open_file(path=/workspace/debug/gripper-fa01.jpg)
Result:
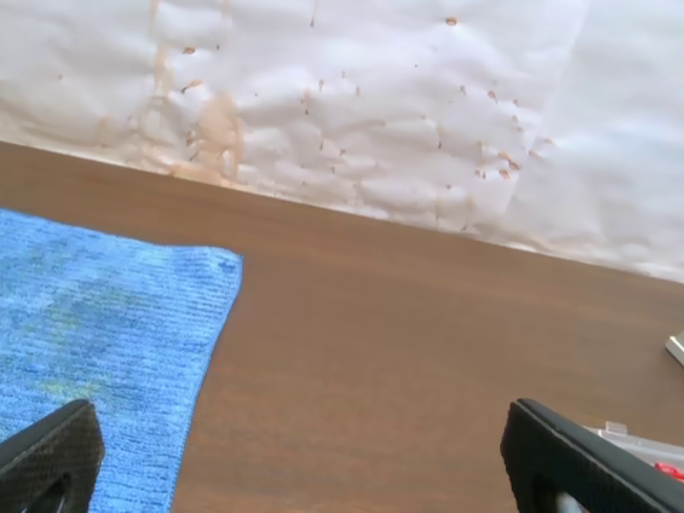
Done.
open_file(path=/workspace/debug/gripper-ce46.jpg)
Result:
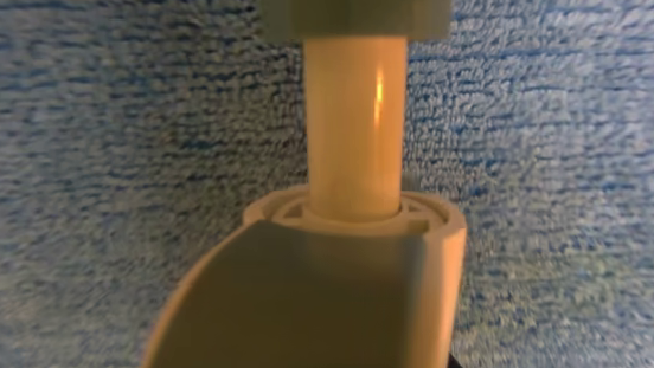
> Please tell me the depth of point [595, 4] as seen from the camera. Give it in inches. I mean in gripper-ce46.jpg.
Approximately 3.0 in.
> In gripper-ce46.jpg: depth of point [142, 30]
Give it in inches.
Approximately 3.4 in.
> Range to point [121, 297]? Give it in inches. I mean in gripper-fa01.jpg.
Approximately 14.4 in.
